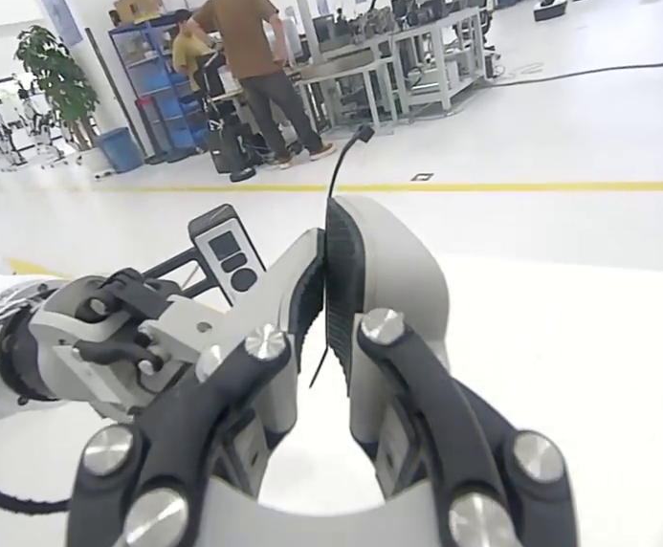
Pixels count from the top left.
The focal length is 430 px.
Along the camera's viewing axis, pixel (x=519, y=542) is 0.2 ft out.
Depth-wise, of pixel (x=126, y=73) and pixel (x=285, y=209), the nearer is pixel (x=285, y=209).
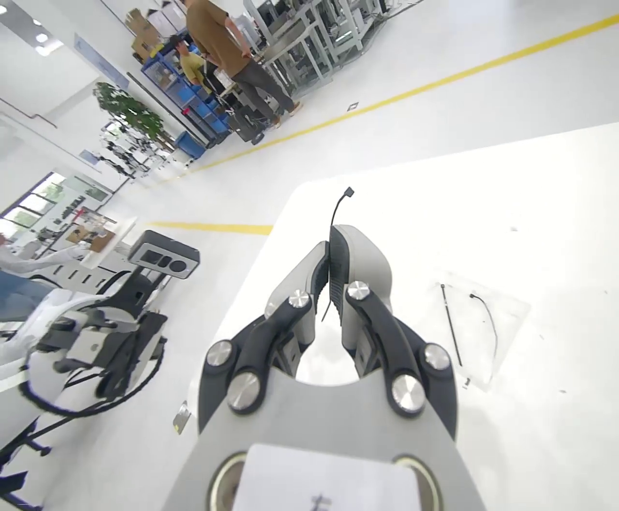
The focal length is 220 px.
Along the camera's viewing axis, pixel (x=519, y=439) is 0.6 ft out.
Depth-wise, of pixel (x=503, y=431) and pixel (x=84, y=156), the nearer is pixel (x=503, y=431).
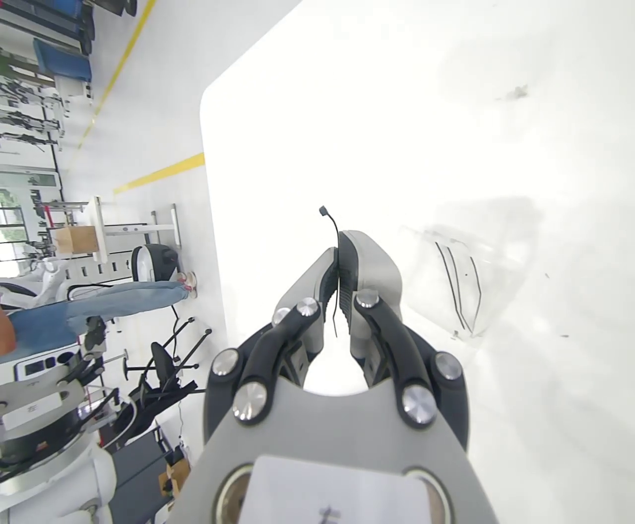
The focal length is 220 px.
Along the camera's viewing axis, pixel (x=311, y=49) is 0.9 ft out.
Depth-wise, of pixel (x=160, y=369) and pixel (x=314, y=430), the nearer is pixel (x=314, y=430).
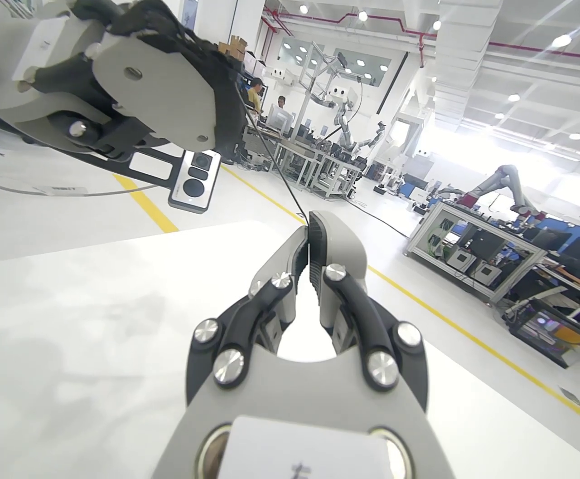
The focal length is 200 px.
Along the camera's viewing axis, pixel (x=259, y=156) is 13.4 ft out.
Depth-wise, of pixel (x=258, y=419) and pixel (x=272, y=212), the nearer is pixel (x=258, y=419).
